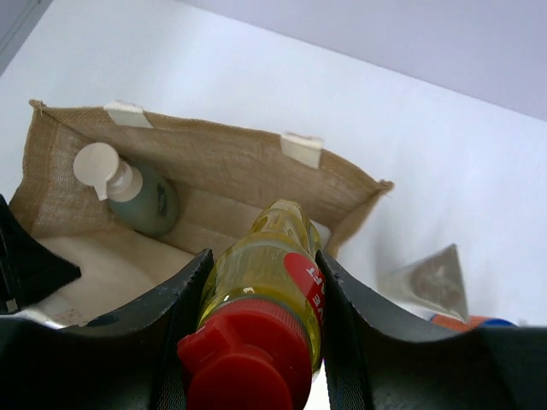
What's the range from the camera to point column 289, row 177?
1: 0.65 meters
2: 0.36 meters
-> 2
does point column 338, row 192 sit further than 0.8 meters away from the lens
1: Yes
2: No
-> 2
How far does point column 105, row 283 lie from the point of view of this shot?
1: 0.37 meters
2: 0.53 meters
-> 1
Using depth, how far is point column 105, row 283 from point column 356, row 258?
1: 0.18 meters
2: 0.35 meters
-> 2
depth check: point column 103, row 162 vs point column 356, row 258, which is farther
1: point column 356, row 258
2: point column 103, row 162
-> 1
